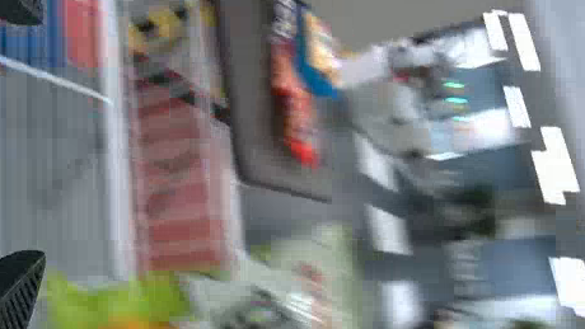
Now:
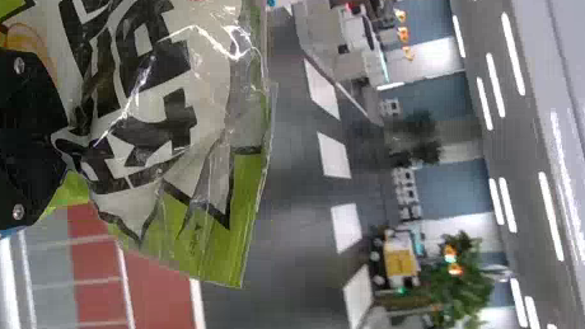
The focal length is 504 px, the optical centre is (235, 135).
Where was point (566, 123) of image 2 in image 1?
out of view
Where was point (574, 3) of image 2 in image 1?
out of view
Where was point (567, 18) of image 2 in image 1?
out of view
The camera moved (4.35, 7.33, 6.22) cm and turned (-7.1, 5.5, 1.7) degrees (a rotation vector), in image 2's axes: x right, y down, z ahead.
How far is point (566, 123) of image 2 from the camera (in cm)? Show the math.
Same point in image 1: out of view, so can't triangulate
Depth by eye ≈ 22.9 cm
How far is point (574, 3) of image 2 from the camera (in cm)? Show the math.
Same point in image 1: out of view, so can't triangulate
Depth by eye ≈ 23.1 cm
